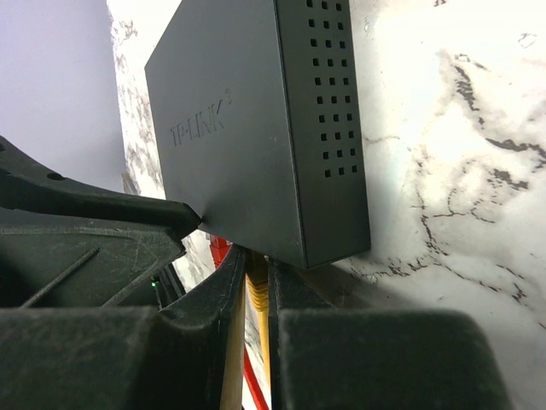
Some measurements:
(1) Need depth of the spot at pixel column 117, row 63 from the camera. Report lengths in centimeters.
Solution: Close to 46.0 centimeters.
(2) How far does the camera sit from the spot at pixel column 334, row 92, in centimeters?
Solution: Around 9.1 centimeters.
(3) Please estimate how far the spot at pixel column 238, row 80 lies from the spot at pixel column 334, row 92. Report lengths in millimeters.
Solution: About 31 millimeters apart.
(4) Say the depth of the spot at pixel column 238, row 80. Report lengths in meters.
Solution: It's 0.103 meters away.
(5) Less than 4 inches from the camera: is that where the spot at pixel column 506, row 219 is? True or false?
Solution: true
